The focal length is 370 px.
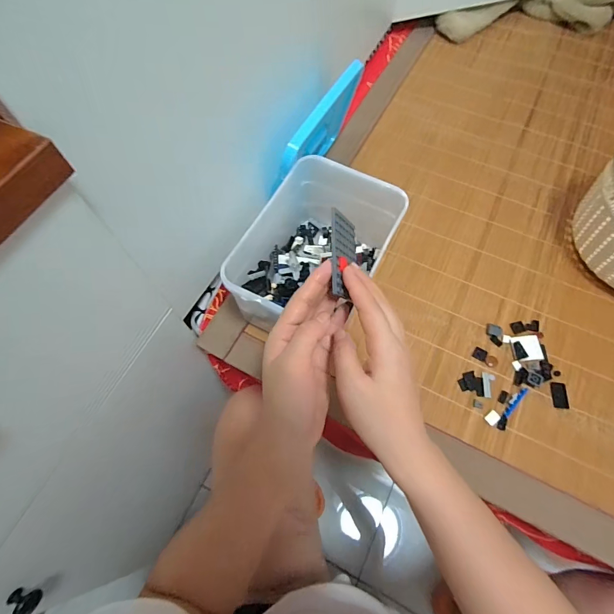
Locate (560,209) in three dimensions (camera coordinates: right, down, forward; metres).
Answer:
(0.405, -0.156, 0.589)

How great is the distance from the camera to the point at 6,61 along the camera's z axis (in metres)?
0.34

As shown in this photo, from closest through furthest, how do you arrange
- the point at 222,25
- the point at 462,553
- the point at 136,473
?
1. the point at 462,553
2. the point at 136,473
3. the point at 222,25

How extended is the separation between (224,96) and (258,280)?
33.2cm

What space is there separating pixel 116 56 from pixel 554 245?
0.65 meters

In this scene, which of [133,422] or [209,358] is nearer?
[133,422]

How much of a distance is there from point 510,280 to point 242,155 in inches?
18.22

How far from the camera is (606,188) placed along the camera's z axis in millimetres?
466

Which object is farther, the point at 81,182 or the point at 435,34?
the point at 435,34

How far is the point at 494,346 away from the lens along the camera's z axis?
0.48 m

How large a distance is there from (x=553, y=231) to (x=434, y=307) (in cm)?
24.0

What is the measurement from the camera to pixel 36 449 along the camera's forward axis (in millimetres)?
322

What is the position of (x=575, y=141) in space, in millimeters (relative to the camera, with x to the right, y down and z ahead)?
(477, -295, 655)

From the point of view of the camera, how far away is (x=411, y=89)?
2.343 feet

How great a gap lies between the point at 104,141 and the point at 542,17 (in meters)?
0.96

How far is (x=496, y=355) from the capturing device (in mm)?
478

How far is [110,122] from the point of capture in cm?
45.1

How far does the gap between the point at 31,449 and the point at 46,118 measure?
0.33 metres

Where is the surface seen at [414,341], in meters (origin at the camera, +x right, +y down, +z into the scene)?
(0.142, 0.045, 0.488)

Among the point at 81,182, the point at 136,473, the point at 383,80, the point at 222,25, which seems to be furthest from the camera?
the point at 383,80

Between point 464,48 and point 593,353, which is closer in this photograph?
point 593,353

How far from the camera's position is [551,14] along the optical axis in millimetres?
806

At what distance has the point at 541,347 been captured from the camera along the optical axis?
1.554ft
